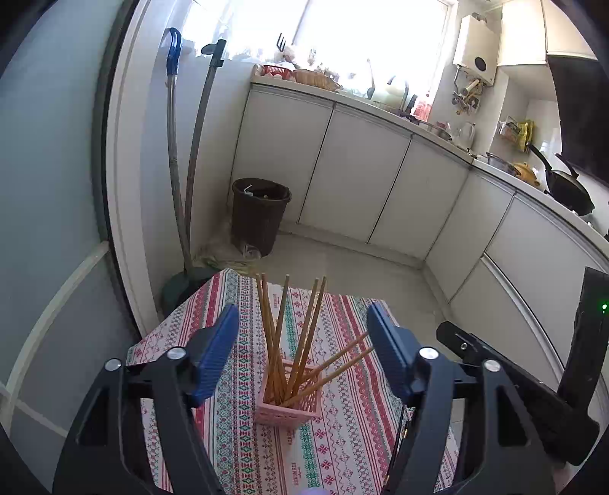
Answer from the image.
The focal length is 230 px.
quick q: the spot at pixel (392,366) farther from cam than the spot at pixel (375,103)?
Answer:
no
Estimate the distance between the camera and the spot at pixel (437,323). Use centimetres. Digits only.
Answer:
97.7
Between the spot at pixel (316,124) and the spot at pixel (306,144), how far is it? Use centimetres. Digits only.
Answer:
10.7
Give me the direct distance from the spot at pixel (453,123) to the spot at pixel (375,103). Use centimetres. Digits only.
Answer:
65.3
Length of the straight line joining the spot at pixel (330,261) and the spot at pixel (437,323)? Use centimetres. Digits only.
Answer:
63.9
